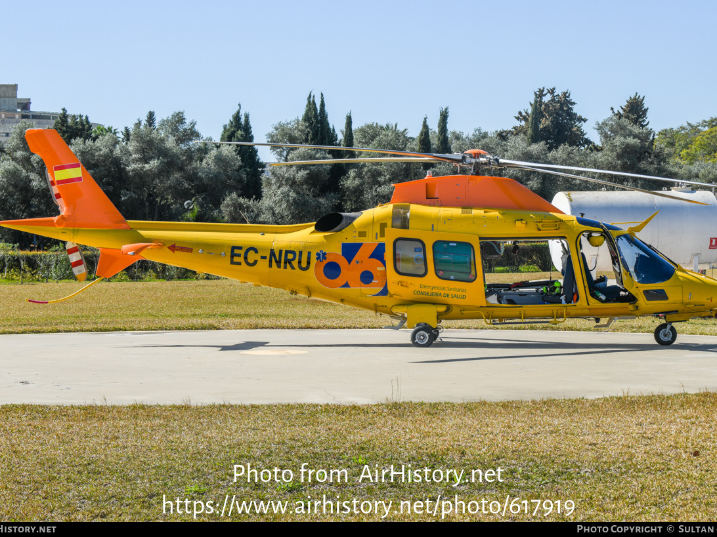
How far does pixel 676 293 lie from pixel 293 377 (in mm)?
7848

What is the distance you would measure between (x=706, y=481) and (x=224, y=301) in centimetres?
2108

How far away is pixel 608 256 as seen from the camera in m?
22.4

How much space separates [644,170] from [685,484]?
49226 mm

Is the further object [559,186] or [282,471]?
[559,186]

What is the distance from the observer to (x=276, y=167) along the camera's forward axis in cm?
5282

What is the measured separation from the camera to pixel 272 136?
5787 cm

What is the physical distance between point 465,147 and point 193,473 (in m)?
55.1

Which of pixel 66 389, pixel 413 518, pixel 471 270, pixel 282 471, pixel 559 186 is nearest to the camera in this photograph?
pixel 413 518

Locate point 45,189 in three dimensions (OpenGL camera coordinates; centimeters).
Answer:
(-2295, 578, -4998)

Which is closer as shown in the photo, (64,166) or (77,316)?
(64,166)

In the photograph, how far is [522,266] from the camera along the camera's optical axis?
41.2m

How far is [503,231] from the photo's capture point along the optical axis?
13.6 meters

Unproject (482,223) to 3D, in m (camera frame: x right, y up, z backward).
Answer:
(2.51, 0.91, -13.68)

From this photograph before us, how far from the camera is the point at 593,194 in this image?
23659 mm

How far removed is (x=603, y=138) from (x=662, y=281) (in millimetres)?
48575

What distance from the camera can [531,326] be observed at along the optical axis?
1672 centimetres

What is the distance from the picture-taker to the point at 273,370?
1105 centimetres

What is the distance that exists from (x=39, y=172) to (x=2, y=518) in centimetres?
5037

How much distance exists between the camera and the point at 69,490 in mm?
5292

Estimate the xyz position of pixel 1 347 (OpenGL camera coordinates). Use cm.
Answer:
(-724, -160, -1385)

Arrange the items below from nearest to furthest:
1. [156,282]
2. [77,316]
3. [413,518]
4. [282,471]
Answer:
[413,518]
[282,471]
[77,316]
[156,282]

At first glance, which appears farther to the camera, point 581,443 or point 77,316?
point 77,316
